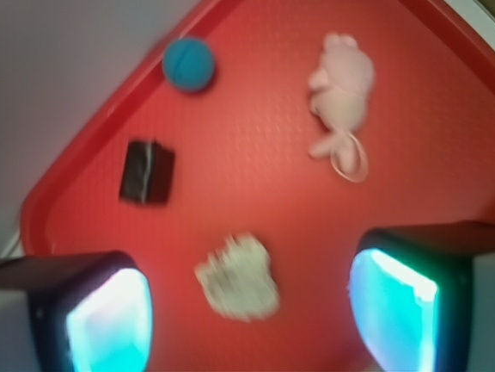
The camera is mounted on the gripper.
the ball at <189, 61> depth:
20.6 centimeters.
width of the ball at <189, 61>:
3.8 centimeters.
